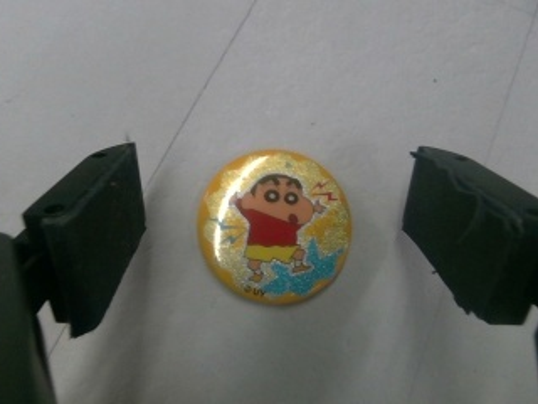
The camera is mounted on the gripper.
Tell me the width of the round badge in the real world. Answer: 43 millimetres
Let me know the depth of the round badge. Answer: 103 millimetres
